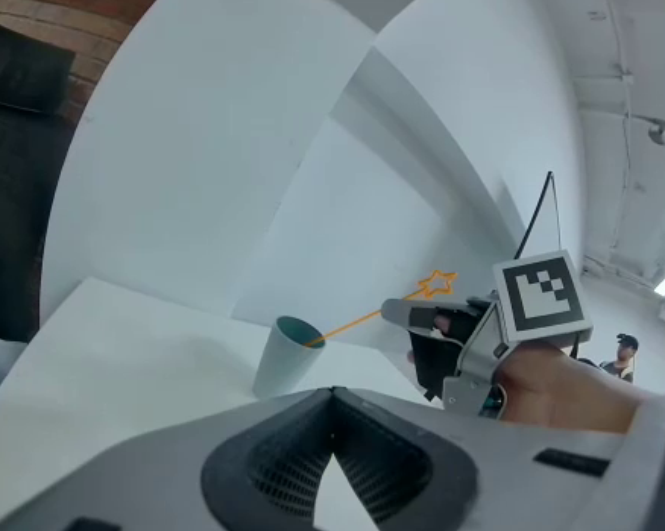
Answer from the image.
**Question:** What's the distance from my viewpoint to the cup located at (289, 357)? Roughly is fine. Answer in a sentence.
**Answer:** I'd estimate 11 in.

**Question:** Which one's further back, point (267, 290) or point (217, 137)? Answer in a sentence.
**Answer:** Point (267, 290) sits farther back.

**Question:** Estimate the distance from the camera to point (211, 360). Roughly is fine. Tell me briefly.
**Answer:** About 12 in from the camera.

**Question:** Let me check the distance from the cup located at (289, 357) to point (267, 290). Roughly is fine. Answer in a sentence.
**Answer:** I get 17 in.

**Question:** From the camera's viewpoint, is point (495, 354) closer in than point (415, 395)? Yes or no?
**Answer:** yes

**Question:** Where along the depth axis is point (378, 276), counting from the camera? Roughly is fine. Answer in a sentence.
**Answer:** That's 34 in.

**Question:** From point (495, 354), how far is point (217, 137)? Roughly is fine. Tell me briefly.
**Answer:** Around 19 in, point to point.

**Question:** Give me the direct distance from point (277, 273) to point (415, 395). Roughly is fine. Tell me briefly.
**Answer:** Around 21 in, point to point.

